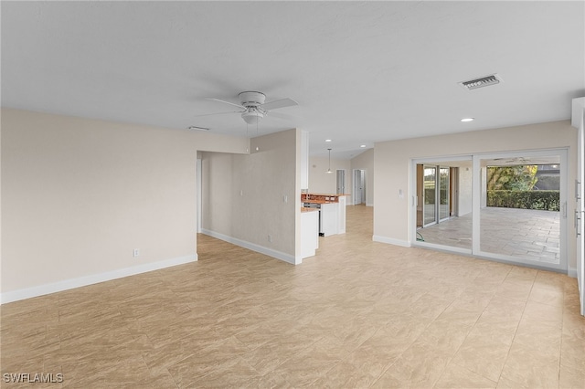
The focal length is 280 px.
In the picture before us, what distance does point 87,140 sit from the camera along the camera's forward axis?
409 centimetres

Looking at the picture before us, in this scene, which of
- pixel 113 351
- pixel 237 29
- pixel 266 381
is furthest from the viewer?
pixel 113 351

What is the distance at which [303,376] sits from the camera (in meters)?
2.13

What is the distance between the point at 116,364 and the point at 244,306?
1372 mm

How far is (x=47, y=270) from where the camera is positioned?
12.5ft

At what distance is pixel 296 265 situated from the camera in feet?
16.4

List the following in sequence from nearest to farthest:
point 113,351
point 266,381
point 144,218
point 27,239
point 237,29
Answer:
point 237,29 < point 266,381 < point 113,351 < point 27,239 < point 144,218

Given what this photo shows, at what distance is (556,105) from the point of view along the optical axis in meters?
3.47

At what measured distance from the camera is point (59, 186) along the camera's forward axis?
12.7 ft

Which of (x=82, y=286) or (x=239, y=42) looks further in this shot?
(x=82, y=286)

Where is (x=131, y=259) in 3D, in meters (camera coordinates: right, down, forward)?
(-2.65, 1.07, 4.54)

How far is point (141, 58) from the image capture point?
212 cm

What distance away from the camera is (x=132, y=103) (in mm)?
3352

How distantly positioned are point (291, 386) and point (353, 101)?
2946 millimetres

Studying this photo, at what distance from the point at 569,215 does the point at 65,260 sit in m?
7.62

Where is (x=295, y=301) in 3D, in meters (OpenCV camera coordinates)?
(0.04, 1.35, 3.46)

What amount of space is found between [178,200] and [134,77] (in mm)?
2928

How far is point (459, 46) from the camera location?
193 centimetres

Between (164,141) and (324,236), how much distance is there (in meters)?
4.60

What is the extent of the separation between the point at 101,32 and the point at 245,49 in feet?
2.93

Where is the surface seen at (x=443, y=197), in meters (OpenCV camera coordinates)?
(4.74, 0.10, 8.66)

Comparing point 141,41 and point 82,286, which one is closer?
point 141,41

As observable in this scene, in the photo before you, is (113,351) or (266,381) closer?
(266,381)
